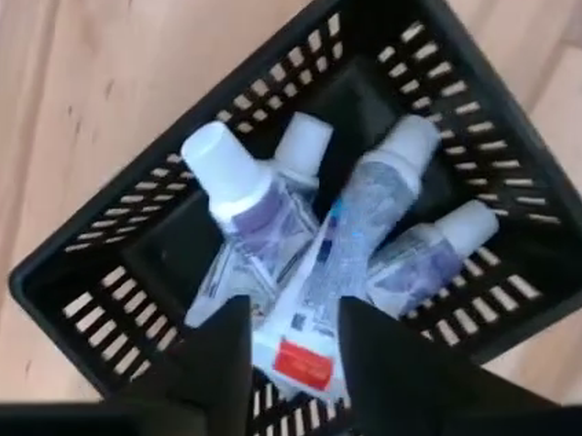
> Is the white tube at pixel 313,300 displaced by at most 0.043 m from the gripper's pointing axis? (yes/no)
yes
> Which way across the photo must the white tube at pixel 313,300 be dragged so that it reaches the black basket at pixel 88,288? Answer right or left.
left
